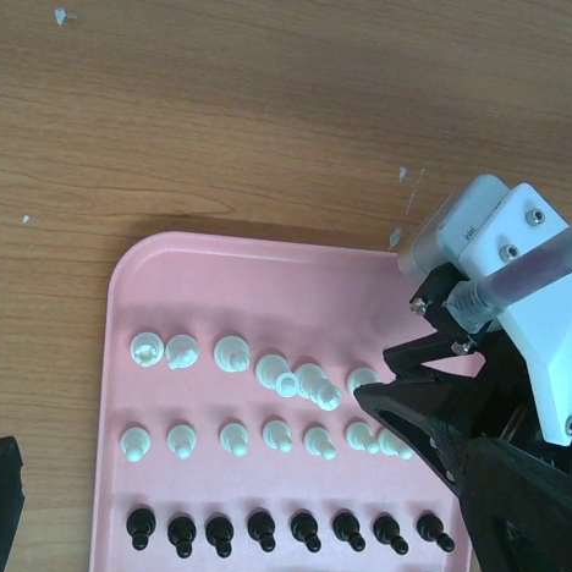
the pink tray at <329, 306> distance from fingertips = 18.9 cm
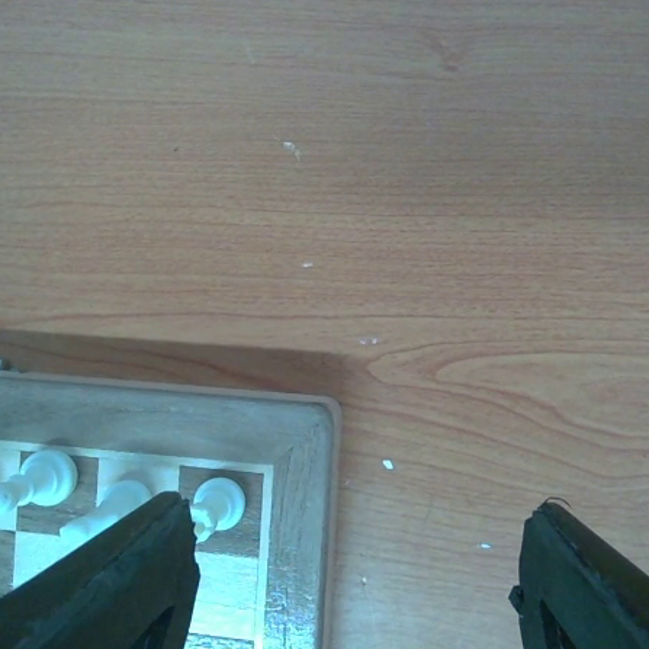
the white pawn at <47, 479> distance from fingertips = 14.8 cm
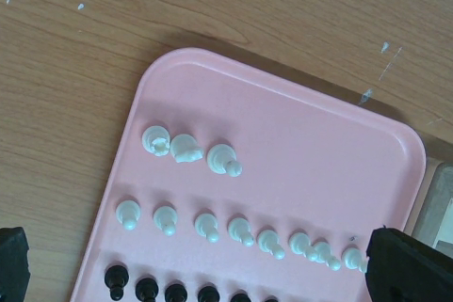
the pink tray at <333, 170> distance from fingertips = 20.1 cm
